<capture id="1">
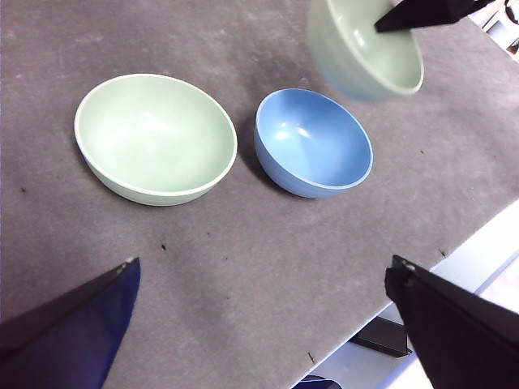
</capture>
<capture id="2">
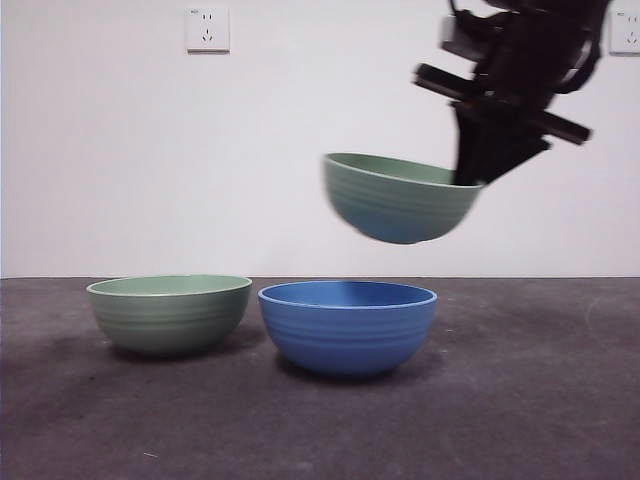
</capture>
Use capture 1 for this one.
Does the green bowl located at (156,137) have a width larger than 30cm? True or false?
False

